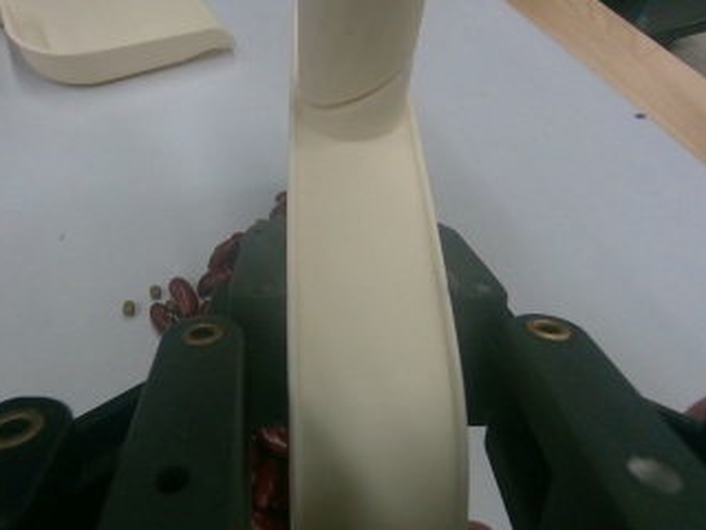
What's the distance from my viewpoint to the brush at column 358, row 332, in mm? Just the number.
74

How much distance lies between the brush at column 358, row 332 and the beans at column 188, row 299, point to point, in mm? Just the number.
111

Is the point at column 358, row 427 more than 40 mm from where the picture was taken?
Yes

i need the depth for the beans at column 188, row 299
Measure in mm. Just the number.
168

